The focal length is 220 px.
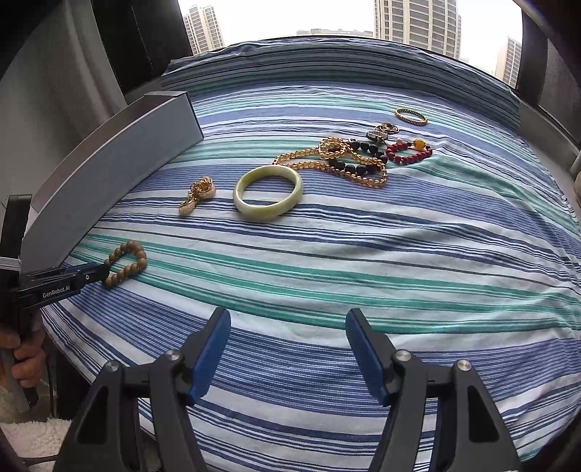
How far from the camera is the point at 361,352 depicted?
8.9 cm

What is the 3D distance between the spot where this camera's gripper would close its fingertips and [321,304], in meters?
0.046

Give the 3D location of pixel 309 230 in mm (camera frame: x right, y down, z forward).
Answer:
(20, -19, 207)

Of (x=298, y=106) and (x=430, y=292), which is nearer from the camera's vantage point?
(x=430, y=292)

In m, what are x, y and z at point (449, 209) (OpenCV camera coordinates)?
(0.180, -0.046, 0.199)

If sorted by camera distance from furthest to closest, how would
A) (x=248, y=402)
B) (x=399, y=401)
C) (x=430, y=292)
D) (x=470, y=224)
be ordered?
(x=470, y=224), (x=430, y=292), (x=248, y=402), (x=399, y=401)

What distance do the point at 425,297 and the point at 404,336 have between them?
0.127 ft

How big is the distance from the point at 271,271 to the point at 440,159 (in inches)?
10.59

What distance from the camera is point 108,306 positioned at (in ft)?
0.609

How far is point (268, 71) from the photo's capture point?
0.472m

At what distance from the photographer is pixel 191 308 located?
177mm

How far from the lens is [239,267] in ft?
0.636

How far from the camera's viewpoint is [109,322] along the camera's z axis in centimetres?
17.4

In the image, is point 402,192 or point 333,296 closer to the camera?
point 333,296

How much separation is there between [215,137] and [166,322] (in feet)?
1.011

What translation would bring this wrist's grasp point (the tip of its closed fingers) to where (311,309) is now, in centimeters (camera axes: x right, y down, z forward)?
(1.7, 0.8, 3.7)

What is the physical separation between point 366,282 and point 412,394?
0.123m

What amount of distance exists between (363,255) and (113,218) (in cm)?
35.0

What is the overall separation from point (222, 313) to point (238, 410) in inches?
3.43

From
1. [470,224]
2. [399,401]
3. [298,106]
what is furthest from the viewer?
[298,106]

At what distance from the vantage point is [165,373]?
0.207ft

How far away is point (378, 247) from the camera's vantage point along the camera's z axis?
0.611 feet

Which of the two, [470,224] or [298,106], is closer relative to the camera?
[470,224]

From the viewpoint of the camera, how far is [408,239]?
18.6 centimetres

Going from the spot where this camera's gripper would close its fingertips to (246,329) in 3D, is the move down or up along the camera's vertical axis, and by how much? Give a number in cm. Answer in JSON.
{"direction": "down", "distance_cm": 2.4}

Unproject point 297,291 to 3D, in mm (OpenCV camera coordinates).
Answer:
(8, 32, 175)

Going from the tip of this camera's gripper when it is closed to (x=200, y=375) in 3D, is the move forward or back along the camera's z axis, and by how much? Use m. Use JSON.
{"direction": "back", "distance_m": 0.058}
